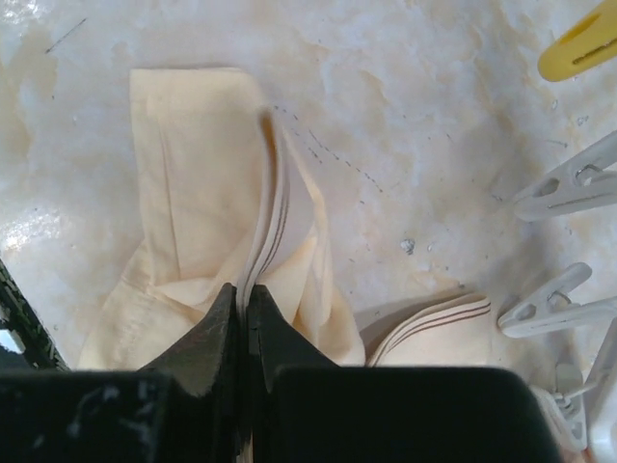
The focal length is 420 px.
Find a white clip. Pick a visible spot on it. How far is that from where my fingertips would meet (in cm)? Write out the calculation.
Where the fingertips would meet: at (248, 292), depth ≈ 14.9 cm
White clip: at (581, 187), depth ≈ 18.2 cm
Forward = object depth − fingertip depth = 18.2 − 14.9 = 3.3 cm
Right of the fingertips ≈ 14.6 cm
Down from the fingertips ≈ -4.1 cm
Distance = √(forward² + right² + down²) = √(3.3² + 14.6² + (-4.1)²) = 15.5 cm
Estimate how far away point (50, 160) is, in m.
0.157
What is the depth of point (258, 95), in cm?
17.9
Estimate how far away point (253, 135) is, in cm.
18.0
